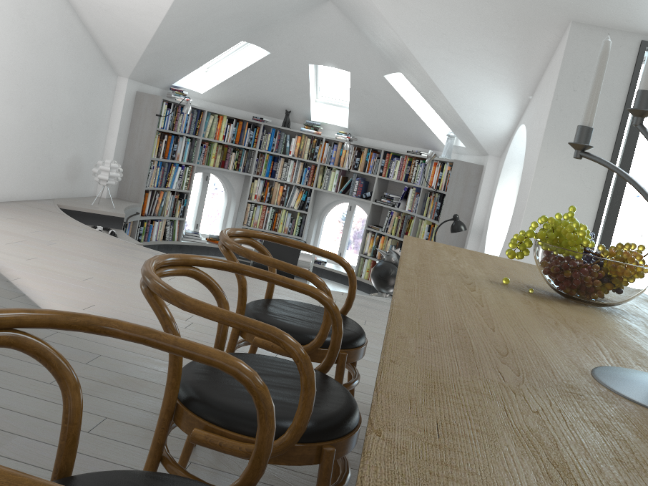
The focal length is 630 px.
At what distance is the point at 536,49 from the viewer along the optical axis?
5.09 metres

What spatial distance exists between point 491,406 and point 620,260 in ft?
4.10

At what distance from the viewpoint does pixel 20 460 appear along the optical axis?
6.26ft

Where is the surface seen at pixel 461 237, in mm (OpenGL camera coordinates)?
(1616, 69, -7435)

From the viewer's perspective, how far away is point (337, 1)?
6.82 meters

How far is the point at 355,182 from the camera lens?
923 cm

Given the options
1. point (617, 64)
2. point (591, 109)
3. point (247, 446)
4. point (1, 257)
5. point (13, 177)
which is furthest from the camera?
point (13, 177)

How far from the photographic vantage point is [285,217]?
375 inches

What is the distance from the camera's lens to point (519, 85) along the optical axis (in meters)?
5.63

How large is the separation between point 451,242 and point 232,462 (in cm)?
563

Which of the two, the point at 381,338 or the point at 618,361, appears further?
the point at 381,338

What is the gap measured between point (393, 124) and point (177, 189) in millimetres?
3125

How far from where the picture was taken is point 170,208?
28.3 feet

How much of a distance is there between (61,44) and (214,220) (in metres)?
22.4

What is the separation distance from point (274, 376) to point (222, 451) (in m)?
0.31

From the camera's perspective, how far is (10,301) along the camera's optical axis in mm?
3268

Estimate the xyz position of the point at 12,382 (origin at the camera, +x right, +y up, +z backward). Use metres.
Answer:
(-1.16, -0.52, -2.39)

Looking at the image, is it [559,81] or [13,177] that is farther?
[13,177]

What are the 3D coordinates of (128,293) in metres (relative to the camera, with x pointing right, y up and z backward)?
(-1.19, -0.31, -3.88)

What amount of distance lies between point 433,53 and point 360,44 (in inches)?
93.1

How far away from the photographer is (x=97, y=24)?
21.4 ft

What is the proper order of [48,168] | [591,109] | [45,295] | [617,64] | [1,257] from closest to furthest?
[591,109] < [45,295] < [1,257] < [617,64] < [48,168]

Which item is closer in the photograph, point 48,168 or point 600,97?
point 600,97
